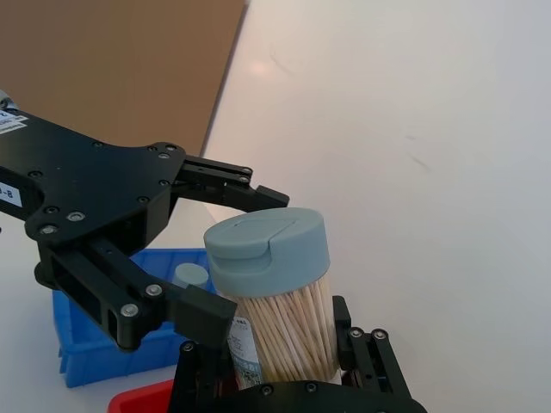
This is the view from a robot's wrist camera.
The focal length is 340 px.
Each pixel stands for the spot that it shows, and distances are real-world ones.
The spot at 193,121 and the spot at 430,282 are 65.7 centimeters apart.
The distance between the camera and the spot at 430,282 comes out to 41.5 centimeters.
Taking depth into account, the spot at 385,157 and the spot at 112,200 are 41.3 centimeters apart.
